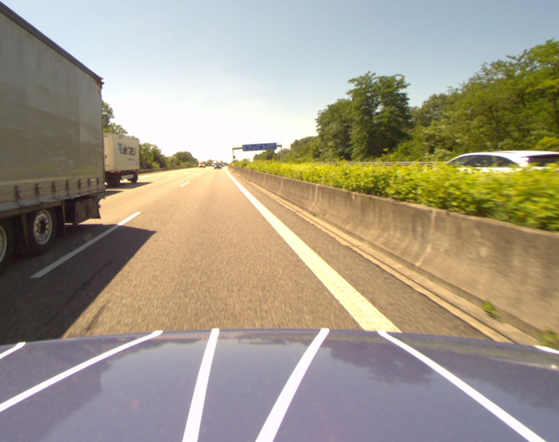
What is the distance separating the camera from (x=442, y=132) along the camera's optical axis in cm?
4289

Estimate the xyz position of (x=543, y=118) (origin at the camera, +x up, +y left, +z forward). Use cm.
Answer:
(1162, -2837, 4064)

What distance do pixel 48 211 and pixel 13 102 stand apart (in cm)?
196

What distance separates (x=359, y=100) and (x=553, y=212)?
5554 centimetres

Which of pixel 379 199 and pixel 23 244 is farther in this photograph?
pixel 379 199

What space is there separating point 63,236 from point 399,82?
58079 mm

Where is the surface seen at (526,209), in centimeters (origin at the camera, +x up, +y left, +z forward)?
(17, -252, 401)

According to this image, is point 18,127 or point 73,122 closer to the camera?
point 18,127

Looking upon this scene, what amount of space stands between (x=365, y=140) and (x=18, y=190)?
219 feet

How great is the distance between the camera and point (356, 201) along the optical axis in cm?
727

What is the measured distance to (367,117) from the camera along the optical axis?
5574 centimetres

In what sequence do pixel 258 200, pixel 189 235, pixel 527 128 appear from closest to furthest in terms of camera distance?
pixel 189 235
pixel 258 200
pixel 527 128

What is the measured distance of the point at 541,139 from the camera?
3576 centimetres

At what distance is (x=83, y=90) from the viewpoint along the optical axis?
247 inches

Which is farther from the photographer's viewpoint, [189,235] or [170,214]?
[170,214]

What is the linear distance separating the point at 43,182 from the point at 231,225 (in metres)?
4.66

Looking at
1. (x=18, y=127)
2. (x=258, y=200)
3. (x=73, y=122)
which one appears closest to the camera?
(x=18, y=127)

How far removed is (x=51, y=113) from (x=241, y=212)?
655cm

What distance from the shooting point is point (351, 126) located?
6807 cm

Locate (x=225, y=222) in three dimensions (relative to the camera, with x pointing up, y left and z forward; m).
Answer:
(-0.04, 1.53, 8.99)

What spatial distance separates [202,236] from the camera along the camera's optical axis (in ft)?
24.1

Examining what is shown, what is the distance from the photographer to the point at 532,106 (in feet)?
115

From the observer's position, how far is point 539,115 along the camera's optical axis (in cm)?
4017
